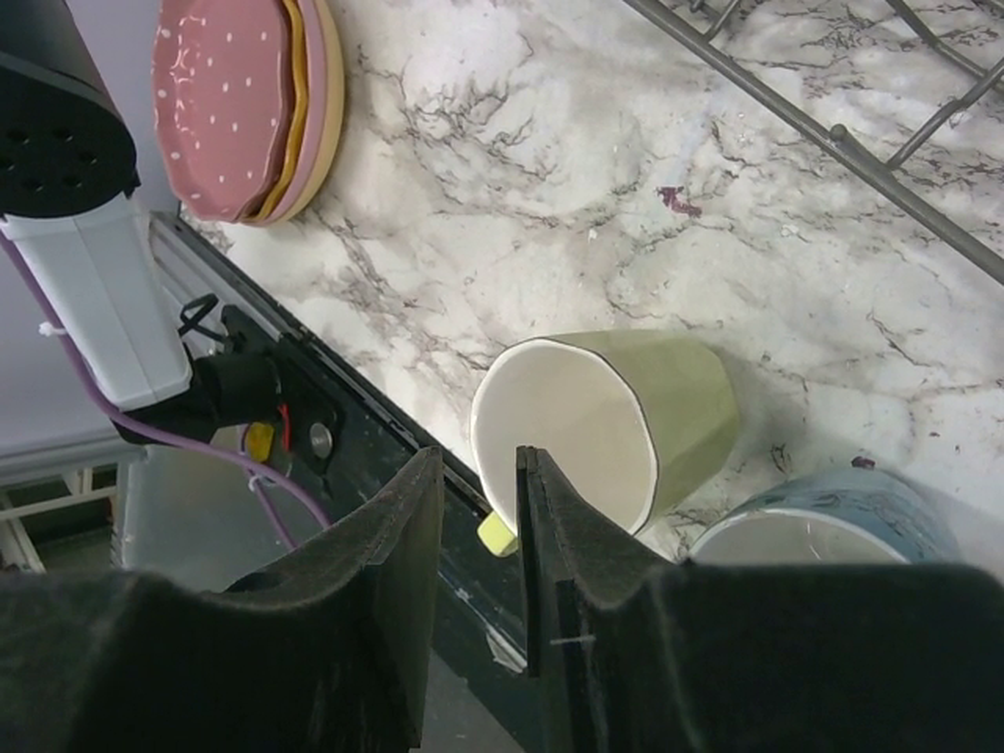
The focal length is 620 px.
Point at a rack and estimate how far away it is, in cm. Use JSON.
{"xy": [835, 140], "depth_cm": 24.9}
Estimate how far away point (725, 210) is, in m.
0.286
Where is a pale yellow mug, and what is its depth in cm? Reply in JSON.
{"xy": [664, 430], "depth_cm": 20.7}
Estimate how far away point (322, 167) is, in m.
0.444
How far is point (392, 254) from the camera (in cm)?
44.0
